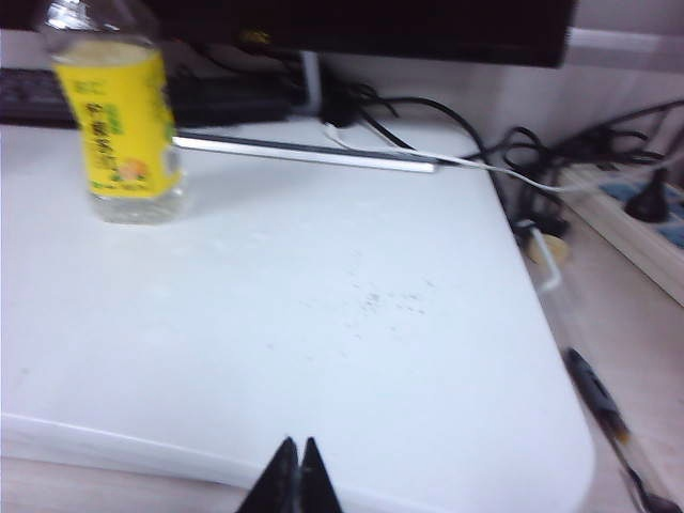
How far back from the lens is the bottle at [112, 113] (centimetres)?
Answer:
28.7
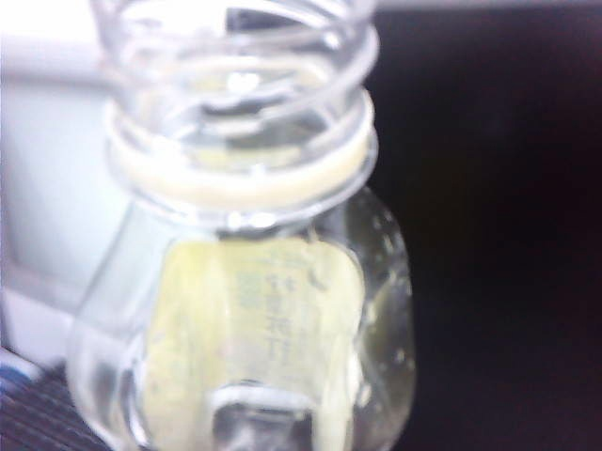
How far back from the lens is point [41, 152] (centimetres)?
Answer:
48.8
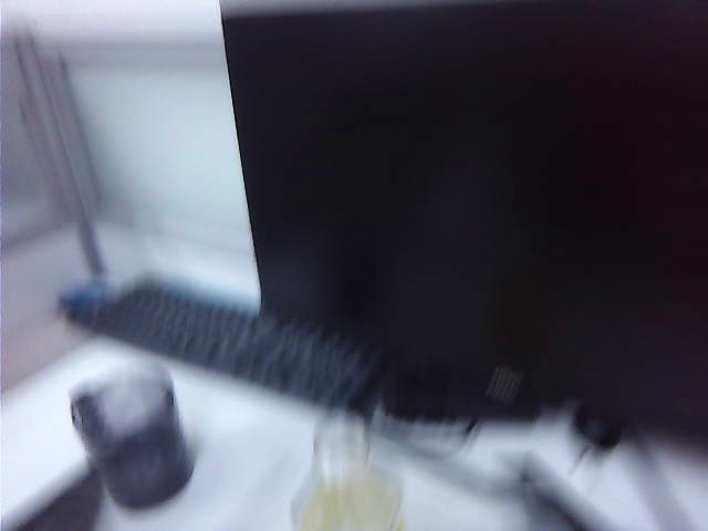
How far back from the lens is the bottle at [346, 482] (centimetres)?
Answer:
27.0
